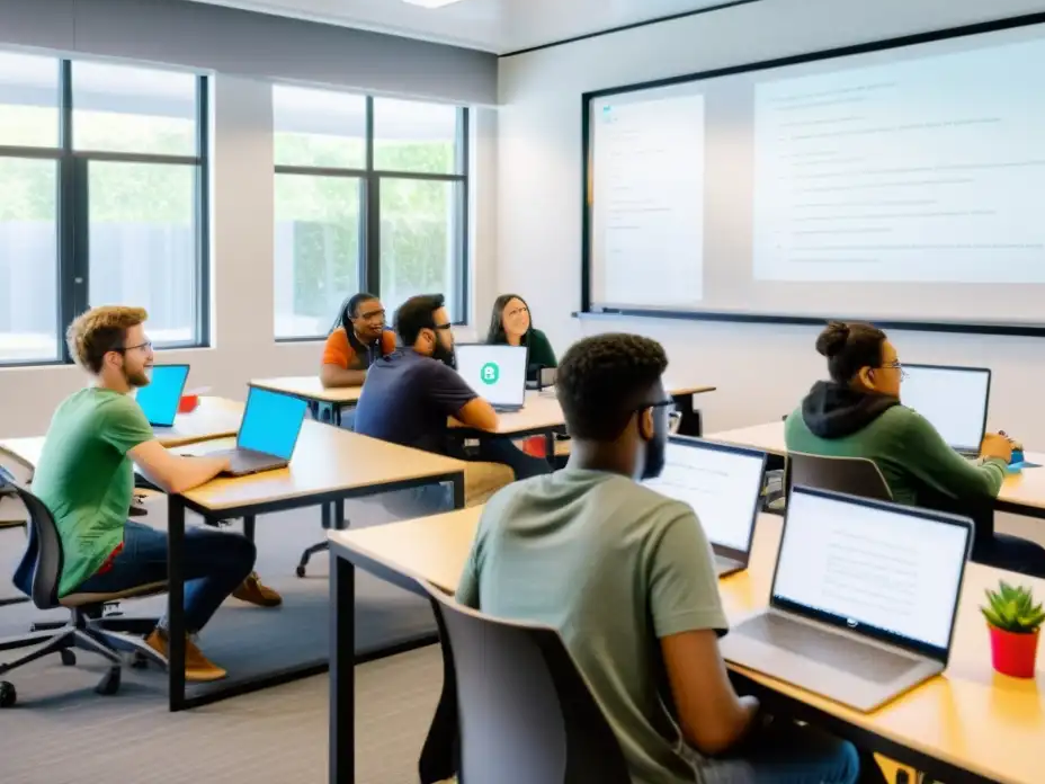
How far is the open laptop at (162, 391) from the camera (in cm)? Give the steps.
Opposite edges: (170, 363), (152, 426)
True size ≈ 26.4 cm
Apparent size = √((170 − 152)² + (426 − 363)²) = 66 px
Focal length ≈ 1040 px
Distance = focal length × true size ÷ apparent size = 1040 × 26.4 ÷ 66 = 416.0 cm
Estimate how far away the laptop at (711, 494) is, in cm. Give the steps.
Opposite edges: (744, 447), (719, 576)
True size ≈ 27.9 cm
Apparent size = √((744 − 719)² + (576 − 447)²) = 131 px
Distance = focal length × true size ÷ apparent size = 1040 × 27.9 ÷ 131 = 221.5 cm
